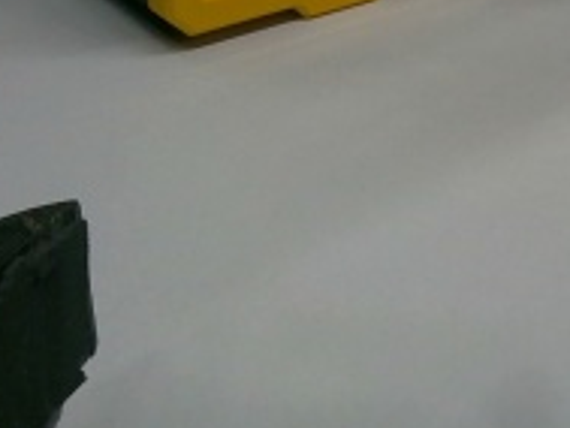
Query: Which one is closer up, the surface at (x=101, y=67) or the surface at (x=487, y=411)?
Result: The surface at (x=487, y=411).
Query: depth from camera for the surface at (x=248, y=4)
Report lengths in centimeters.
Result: Around 29.5 cm.
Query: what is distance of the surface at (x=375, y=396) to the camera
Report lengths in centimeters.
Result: Around 16.7 cm.
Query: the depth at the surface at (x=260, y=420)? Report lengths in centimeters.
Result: Around 16.1 cm.
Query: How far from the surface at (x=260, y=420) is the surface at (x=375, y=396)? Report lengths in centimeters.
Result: Around 3.0 cm.
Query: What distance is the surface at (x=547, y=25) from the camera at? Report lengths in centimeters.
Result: Around 34.1 cm.
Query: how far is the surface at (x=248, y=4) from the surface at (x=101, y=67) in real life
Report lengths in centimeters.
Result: Around 7.0 cm.
